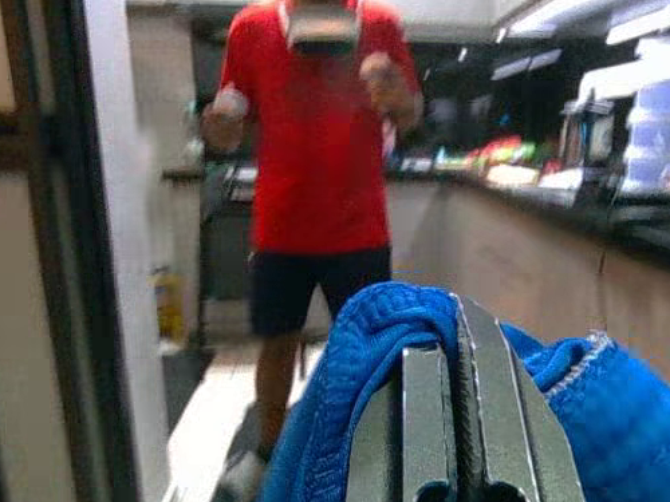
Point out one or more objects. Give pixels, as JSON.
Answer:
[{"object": "person", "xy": [319, 157]}]

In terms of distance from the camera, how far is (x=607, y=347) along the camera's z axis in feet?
0.33

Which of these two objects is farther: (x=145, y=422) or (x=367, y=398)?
(x=145, y=422)

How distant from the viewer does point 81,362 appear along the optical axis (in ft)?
3.03

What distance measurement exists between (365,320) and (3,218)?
884mm

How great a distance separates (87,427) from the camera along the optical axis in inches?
36.76

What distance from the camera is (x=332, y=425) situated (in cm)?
9.0

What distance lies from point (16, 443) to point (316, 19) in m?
0.93

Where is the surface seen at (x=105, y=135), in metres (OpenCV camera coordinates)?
(-0.385, -0.194, 0.951)

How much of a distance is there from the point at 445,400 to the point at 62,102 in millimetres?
924

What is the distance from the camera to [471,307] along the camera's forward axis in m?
0.10

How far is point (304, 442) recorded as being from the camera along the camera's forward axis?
9.8cm

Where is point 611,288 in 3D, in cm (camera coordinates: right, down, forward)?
(51.3, 7.0, 98.1)

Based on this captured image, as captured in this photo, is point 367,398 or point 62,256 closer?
point 367,398

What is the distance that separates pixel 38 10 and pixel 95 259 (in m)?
0.38

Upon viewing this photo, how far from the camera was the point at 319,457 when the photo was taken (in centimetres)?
9.0

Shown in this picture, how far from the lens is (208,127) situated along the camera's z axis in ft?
3.84

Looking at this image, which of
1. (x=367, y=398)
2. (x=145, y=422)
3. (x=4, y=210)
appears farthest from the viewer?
(x=145, y=422)
